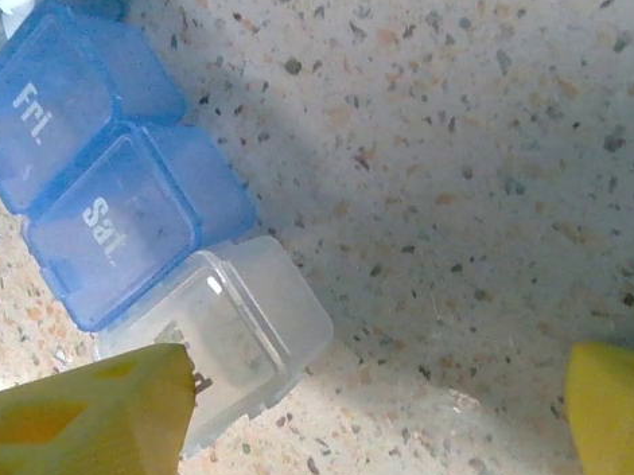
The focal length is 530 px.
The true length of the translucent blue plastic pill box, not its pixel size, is 44 millimetres.
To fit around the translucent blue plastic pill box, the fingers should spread 26 millimetres.
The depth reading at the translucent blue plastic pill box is 101 millimetres.
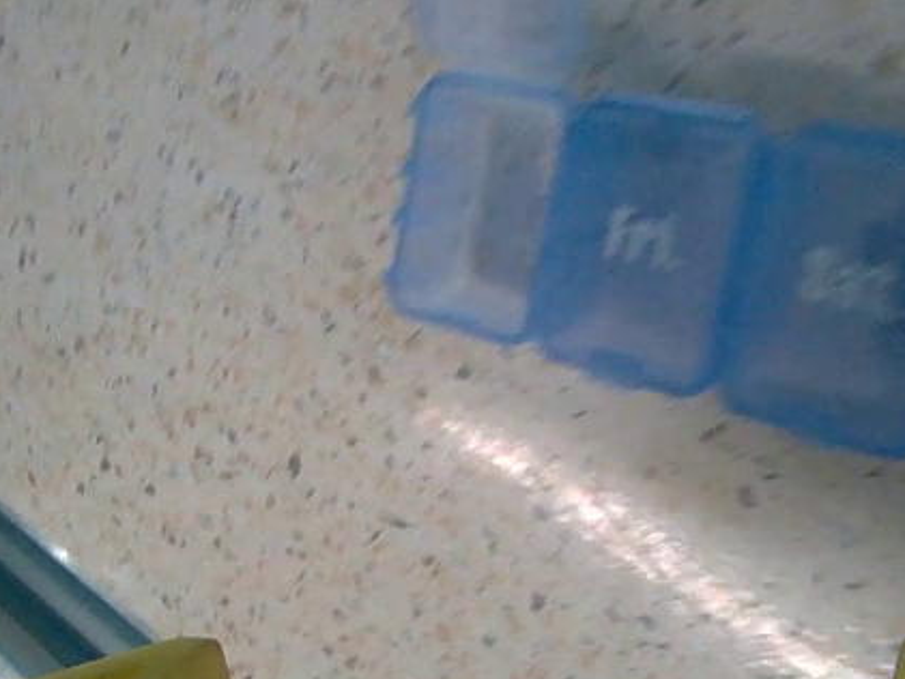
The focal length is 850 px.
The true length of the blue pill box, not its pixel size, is 41 millimetres.
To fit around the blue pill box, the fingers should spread 29 millimetres.
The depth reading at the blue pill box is 118 millimetres.
